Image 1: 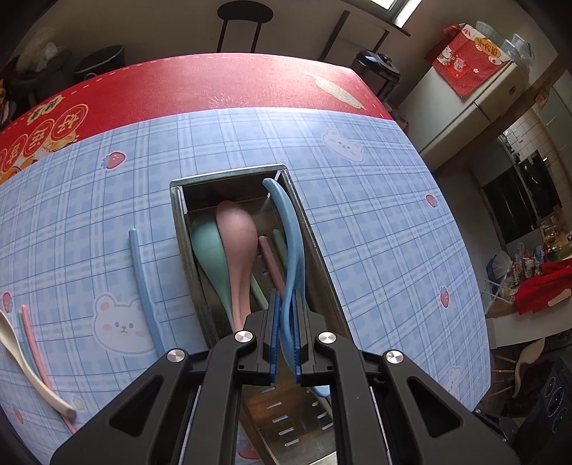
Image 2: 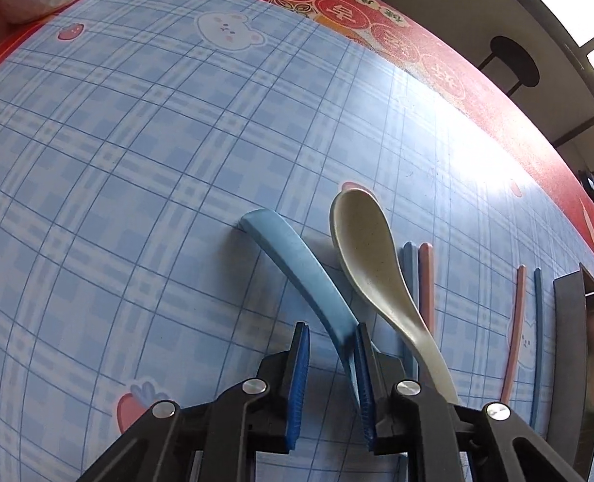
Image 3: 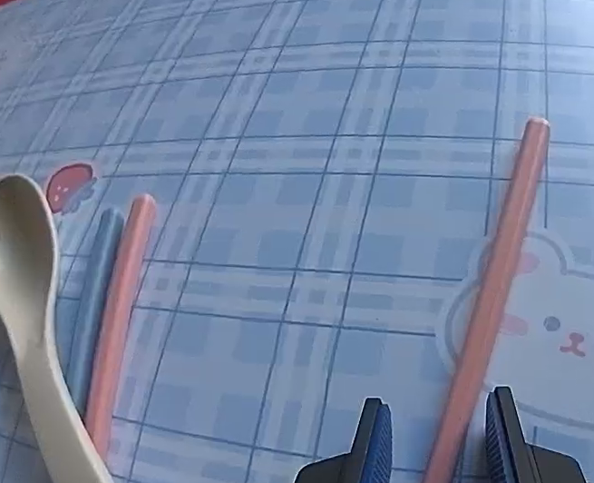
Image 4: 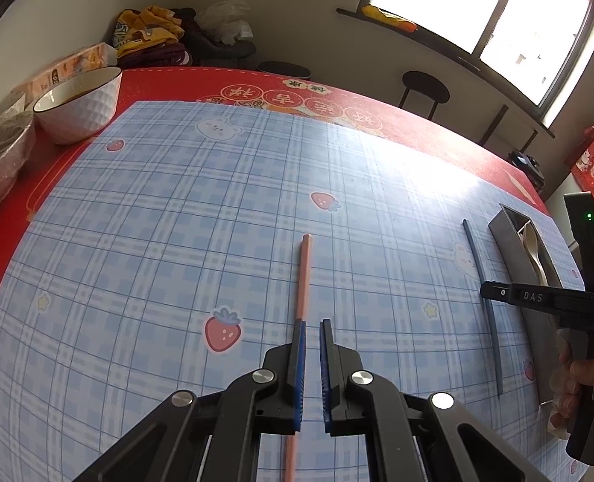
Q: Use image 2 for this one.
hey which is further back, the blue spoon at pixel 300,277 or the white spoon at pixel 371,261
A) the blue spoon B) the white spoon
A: B
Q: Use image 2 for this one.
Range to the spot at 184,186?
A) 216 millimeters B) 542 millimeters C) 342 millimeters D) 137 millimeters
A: D
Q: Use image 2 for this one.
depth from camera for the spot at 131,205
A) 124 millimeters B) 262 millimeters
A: A
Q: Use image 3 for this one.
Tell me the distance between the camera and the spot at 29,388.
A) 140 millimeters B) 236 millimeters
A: A
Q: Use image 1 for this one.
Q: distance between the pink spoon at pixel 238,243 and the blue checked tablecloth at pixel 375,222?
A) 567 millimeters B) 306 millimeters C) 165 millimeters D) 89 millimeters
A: C
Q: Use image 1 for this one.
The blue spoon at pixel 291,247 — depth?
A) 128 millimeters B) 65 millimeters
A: A
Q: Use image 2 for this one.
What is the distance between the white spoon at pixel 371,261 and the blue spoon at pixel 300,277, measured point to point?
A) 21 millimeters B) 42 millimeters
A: B
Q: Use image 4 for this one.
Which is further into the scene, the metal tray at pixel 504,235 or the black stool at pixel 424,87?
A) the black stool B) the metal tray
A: A
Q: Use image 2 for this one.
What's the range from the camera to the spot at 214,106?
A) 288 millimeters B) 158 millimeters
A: B
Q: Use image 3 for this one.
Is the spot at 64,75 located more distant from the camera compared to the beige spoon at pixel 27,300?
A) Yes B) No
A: A
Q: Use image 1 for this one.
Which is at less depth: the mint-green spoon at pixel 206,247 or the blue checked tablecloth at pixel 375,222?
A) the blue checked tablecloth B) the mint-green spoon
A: B
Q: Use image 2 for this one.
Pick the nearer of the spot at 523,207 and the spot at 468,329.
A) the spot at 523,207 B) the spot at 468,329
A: B
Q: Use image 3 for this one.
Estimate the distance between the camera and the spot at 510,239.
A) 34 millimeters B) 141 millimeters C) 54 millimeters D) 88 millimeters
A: B
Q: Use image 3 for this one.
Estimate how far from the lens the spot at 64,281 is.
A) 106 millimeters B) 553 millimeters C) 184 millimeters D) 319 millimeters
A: C
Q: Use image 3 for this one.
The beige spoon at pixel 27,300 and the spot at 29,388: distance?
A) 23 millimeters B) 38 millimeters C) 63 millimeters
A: B
